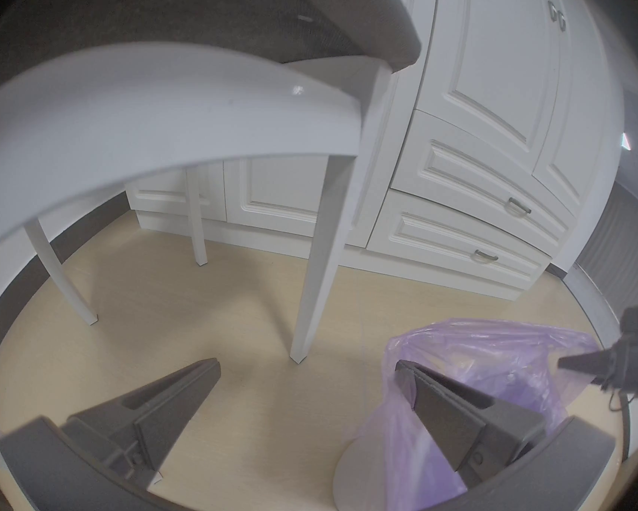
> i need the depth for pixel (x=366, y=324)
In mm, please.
Roughly 440 mm from the viewpoint.
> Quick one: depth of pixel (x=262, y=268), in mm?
About 526 mm.
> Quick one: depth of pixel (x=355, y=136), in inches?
The depth is 4.7 in.
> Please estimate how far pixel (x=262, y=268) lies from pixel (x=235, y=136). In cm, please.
Somewhere around 49.1 cm.
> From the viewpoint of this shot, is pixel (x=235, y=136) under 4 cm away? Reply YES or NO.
NO
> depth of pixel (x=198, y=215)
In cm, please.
40.7 cm, roughly.
